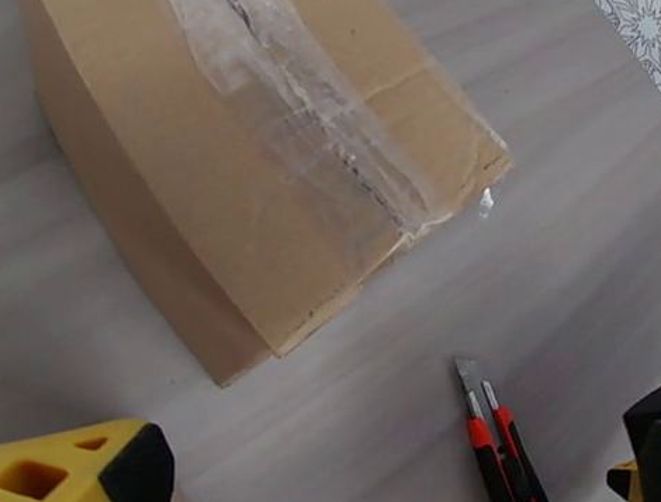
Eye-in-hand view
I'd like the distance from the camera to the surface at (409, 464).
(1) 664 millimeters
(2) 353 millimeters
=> 2
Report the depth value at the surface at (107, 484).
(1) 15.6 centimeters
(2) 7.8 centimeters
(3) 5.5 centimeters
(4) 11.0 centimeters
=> 2
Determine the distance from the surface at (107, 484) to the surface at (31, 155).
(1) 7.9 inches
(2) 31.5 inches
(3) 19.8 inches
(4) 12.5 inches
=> 4
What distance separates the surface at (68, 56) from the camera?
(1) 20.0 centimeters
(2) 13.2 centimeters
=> 1
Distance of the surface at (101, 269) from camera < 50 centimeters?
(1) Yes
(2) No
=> 1
